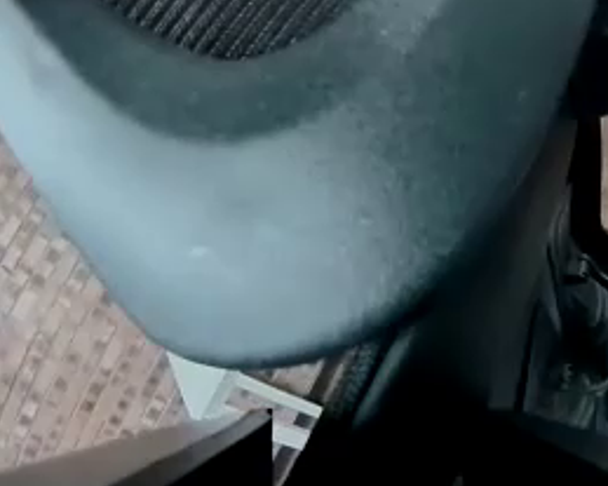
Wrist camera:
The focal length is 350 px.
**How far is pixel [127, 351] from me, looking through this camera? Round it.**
1.3 m

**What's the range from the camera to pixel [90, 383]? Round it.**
1.2 m

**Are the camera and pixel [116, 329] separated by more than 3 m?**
no

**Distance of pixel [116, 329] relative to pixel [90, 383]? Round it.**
0.2 m

